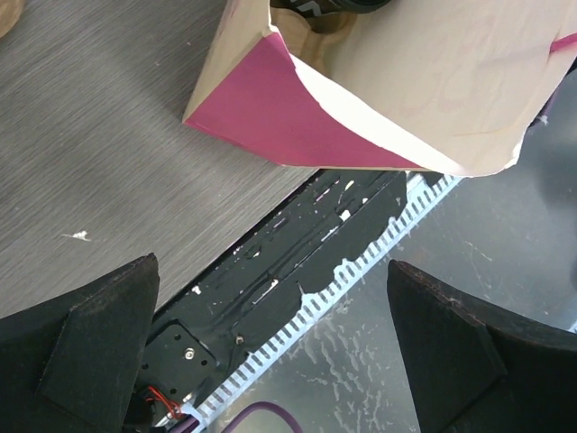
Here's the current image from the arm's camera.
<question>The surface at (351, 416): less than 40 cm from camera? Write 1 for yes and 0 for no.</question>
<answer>0</answer>
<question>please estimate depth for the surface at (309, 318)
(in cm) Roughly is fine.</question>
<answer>approximately 44 cm</answer>
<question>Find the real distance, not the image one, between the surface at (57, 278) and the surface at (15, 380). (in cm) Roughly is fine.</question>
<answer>approximately 31 cm</answer>
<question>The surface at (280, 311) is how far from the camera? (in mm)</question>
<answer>approximately 421 mm</answer>
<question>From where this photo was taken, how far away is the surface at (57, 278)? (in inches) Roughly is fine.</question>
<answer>approximately 13 in</answer>
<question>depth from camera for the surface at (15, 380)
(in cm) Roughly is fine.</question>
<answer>approximately 7 cm</answer>
